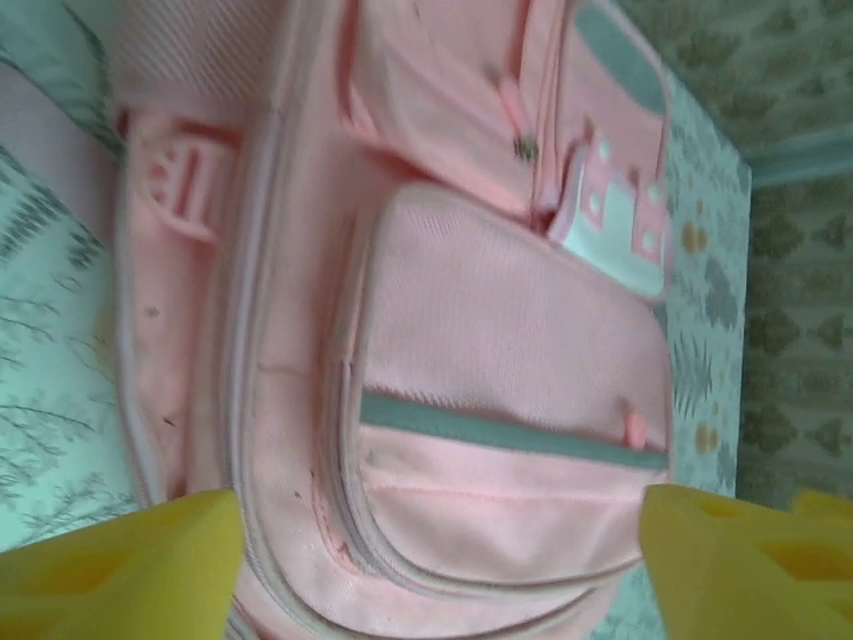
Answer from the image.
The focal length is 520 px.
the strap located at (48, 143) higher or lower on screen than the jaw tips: higher
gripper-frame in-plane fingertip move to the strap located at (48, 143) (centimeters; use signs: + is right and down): [-14.6, -4.8]
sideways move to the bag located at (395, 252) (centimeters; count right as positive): -1.5
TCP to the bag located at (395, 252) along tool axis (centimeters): 10.5
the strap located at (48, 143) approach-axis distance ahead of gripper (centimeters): 13.3
